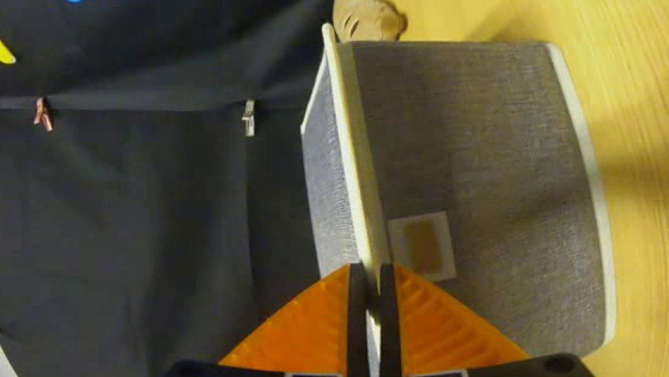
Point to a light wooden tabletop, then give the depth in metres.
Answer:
(654, 24), 0.154 metres

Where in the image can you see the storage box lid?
(356, 154)

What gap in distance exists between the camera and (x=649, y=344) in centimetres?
19.8

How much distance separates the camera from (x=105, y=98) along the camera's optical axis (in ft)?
3.424

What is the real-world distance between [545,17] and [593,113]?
9.7cm

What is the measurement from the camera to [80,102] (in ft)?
3.425

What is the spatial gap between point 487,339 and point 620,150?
205mm

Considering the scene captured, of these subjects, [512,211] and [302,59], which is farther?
[302,59]

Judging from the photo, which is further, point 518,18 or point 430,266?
point 518,18

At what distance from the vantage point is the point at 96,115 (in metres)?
1.071

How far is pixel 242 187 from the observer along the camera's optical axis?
1.073 m

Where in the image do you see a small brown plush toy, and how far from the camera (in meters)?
(366,10), 0.501 meters

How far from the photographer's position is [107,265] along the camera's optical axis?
1037mm

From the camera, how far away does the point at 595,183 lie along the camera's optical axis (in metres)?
0.220

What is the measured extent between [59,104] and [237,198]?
716 mm

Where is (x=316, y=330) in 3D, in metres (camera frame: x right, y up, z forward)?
(-0.006, -0.046, 0.104)

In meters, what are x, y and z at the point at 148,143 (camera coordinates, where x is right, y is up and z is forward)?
(-0.555, 0.129, 1.075)

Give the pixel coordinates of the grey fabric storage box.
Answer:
[486,178]

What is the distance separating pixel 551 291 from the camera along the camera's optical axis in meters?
0.190

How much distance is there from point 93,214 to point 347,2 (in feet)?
3.318

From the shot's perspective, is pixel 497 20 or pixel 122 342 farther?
pixel 122 342
